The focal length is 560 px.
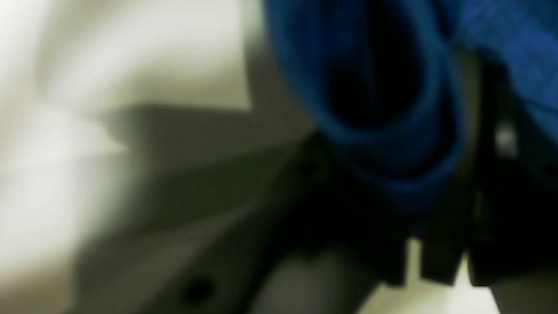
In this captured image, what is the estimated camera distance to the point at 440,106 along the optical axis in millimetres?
93

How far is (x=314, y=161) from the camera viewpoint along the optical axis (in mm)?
90

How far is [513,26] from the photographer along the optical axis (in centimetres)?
12.0

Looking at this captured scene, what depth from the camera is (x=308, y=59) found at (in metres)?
0.101

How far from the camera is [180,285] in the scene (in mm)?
69
